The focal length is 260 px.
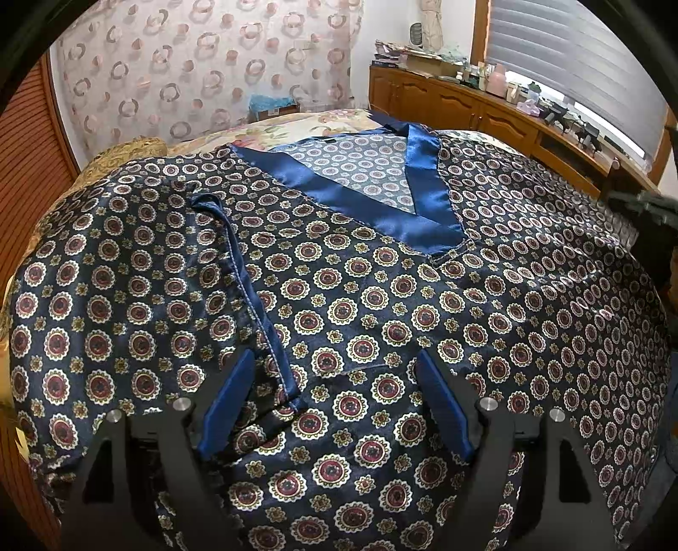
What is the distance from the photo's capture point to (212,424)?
0.064 metres

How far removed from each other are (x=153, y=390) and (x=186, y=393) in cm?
1.6

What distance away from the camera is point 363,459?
0.287 feet

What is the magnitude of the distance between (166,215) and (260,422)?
0.150 metres

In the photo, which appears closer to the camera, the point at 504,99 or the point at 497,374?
the point at 497,374

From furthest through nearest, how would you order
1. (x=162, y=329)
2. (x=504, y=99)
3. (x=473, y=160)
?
(x=504, y=99), (x=473, y=160), (x=162, y=329)

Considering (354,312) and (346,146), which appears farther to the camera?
(346,146)

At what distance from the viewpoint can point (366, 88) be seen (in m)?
1.790

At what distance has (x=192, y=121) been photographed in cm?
138.6

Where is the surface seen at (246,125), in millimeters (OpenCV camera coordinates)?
(-467, -812, 1121)

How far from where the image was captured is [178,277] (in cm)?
13.5

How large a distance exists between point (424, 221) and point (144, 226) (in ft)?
0.648

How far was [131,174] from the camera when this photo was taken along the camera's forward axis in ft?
0.494

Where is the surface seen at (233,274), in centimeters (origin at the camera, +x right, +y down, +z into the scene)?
(-6.1, -0.5, 14.5)

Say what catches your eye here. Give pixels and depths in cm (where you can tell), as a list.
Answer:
- wooden dresser (487, 111): 103.2 cm
- navy satin shirt (380, 296): 14.1 cm
- circle-patterned curtain (190, 63)

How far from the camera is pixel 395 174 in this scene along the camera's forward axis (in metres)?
0.231

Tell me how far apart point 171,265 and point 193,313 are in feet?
0.127

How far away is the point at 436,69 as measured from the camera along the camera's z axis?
1175 millimetres
